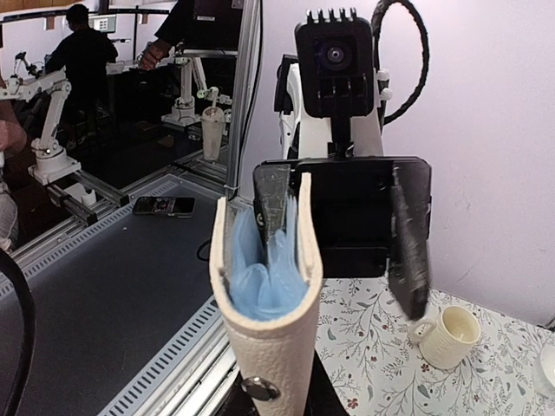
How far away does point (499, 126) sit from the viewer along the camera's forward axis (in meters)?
0.475

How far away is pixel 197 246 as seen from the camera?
0.643 meters

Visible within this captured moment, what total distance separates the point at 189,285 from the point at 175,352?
15.1 centimetres

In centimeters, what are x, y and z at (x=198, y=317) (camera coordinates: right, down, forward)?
(-14.2, 19.6, 48.3)

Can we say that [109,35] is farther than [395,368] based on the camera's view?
Yes

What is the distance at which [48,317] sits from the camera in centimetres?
40.0

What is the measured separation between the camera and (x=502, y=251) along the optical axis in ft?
1.866

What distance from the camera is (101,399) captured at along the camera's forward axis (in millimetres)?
316

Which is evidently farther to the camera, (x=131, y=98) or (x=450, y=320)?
(x=131, y=98)

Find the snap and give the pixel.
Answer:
(261,386)

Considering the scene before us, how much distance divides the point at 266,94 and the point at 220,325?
521 millimetres

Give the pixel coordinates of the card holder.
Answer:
(264,287)

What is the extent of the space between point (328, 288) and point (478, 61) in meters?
0.561

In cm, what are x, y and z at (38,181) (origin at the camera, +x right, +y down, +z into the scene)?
(-76.0, -7.9, 71.9)

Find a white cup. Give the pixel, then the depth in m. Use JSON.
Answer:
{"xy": [448, 336], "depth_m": 0.412}

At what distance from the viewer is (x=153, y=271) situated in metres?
0.554

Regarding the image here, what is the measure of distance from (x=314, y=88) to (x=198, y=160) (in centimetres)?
93.4

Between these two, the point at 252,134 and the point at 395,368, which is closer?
the point at 395,368

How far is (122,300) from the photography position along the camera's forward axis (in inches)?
18.88

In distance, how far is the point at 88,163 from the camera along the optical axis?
240.1cm
